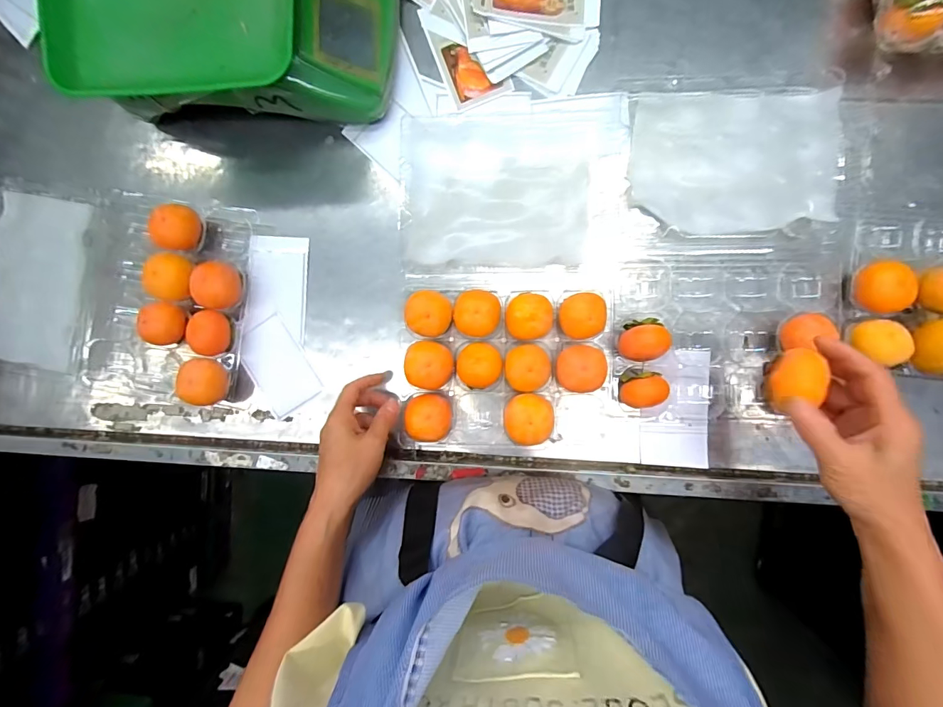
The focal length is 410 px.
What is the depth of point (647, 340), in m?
0.406
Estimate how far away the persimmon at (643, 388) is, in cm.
42.8
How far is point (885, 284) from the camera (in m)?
0.388
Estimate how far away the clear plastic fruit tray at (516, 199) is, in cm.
43.0
